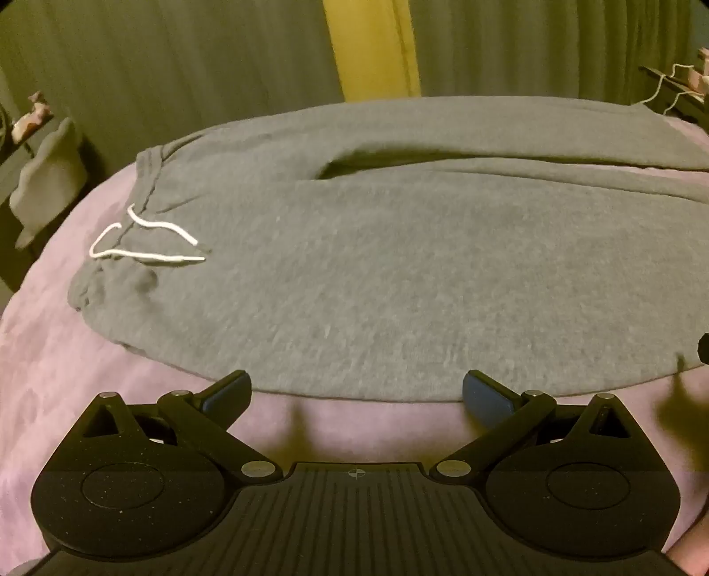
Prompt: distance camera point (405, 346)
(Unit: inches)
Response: 8.1in

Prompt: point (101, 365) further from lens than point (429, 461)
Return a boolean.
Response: True

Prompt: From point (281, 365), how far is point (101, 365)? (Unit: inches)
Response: 8.0in

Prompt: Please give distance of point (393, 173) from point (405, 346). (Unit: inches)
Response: 6.9in

